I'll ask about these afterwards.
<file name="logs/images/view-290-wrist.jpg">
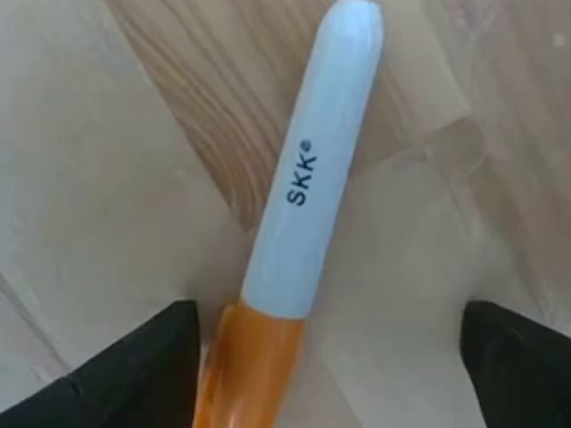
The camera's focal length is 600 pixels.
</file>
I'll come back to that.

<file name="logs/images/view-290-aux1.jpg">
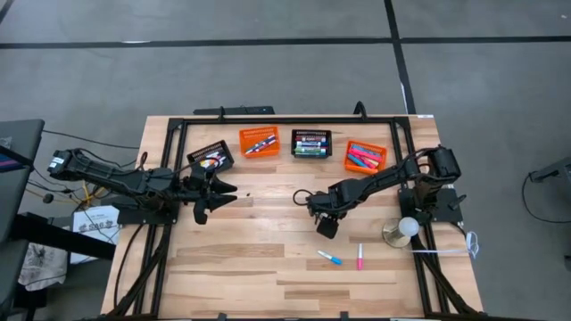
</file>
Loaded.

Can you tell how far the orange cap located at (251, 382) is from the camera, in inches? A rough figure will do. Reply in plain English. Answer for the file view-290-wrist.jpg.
I'd say 4 in.
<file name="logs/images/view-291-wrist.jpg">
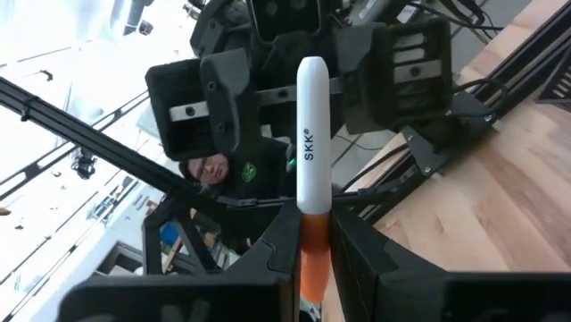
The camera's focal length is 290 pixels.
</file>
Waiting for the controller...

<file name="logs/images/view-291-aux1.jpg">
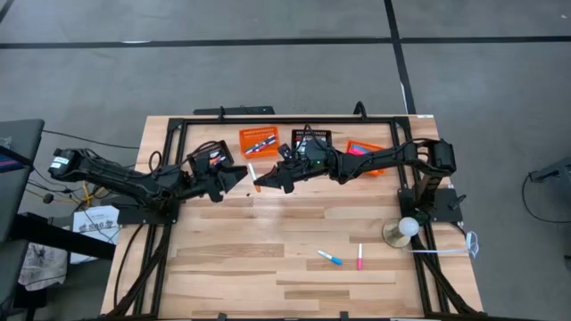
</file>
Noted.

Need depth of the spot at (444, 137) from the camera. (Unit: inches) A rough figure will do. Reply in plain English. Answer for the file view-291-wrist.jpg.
The depth is 17 in.
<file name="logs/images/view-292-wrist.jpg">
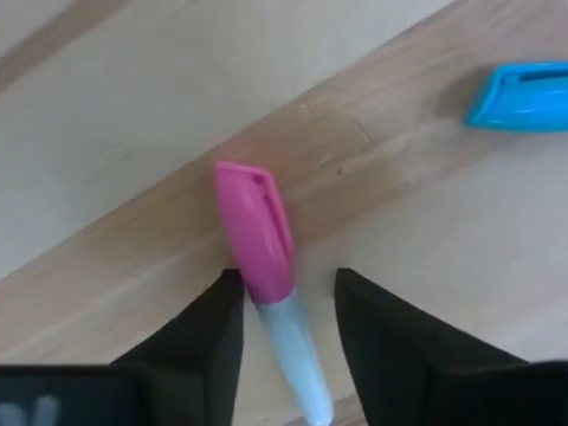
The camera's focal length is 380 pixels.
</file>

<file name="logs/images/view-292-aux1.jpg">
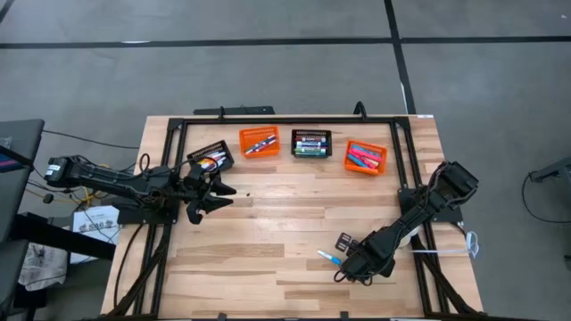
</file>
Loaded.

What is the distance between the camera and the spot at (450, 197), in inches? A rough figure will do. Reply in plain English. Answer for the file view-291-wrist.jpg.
Somewhere near 16 in.
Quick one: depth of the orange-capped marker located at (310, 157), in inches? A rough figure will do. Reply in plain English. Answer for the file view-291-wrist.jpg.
Its depth is about 4 in.
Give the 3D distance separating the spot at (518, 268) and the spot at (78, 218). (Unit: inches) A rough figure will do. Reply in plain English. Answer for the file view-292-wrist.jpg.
Approximately 4 in.
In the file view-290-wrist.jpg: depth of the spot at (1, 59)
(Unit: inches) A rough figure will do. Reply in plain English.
Close to 4 in.
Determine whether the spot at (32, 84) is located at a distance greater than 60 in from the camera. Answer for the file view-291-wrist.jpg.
yes
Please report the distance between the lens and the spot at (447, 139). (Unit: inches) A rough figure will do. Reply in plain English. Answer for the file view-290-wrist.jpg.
I'd estimate 4 in.
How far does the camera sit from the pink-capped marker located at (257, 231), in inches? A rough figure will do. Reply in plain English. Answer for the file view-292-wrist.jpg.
About 3 in from the camera.
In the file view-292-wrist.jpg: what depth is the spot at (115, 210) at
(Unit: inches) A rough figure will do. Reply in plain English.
That's 3 in.
